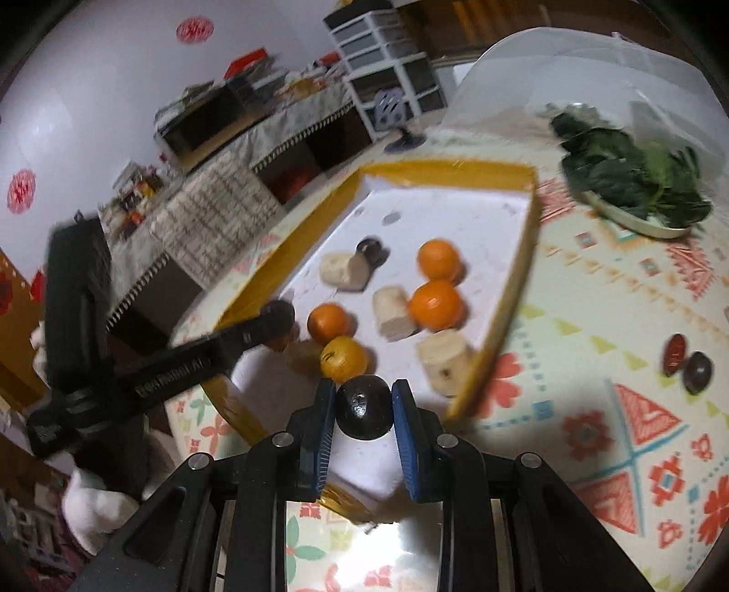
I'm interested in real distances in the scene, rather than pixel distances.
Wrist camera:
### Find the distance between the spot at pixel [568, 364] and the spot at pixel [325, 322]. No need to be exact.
0.18 m.

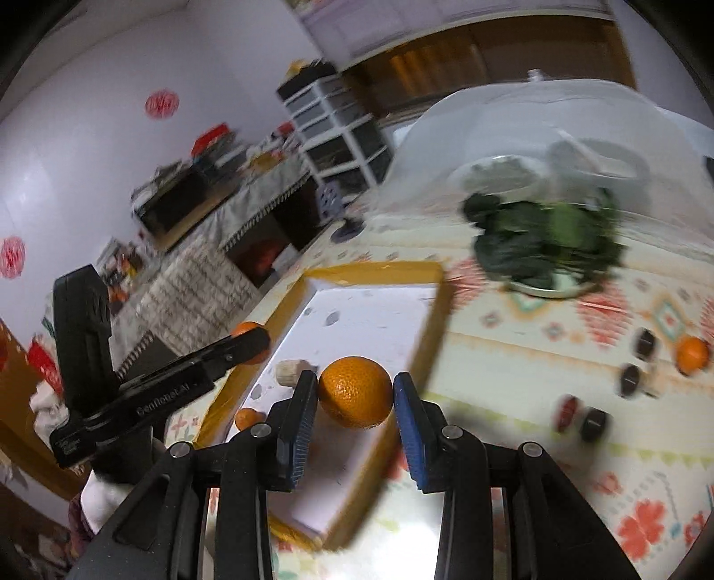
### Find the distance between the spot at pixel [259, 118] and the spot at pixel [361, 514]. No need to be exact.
2.31 m.

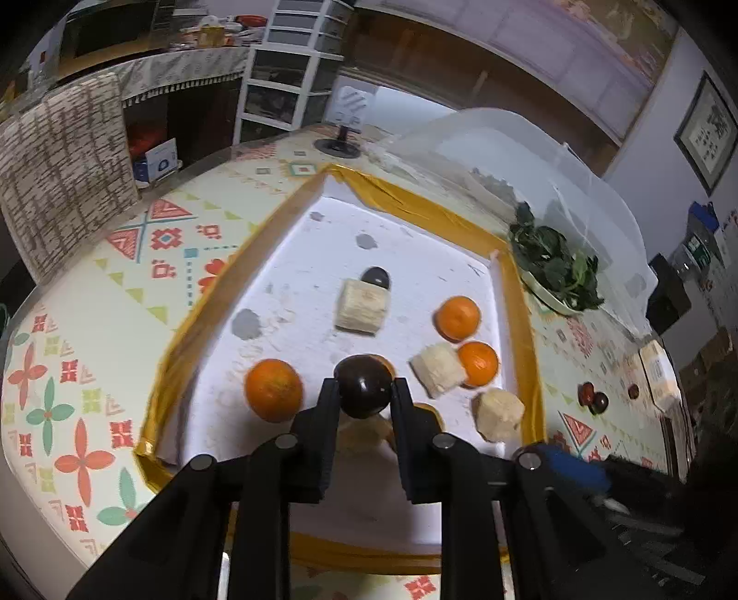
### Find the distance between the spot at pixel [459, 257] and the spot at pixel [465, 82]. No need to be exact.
1.37 m.

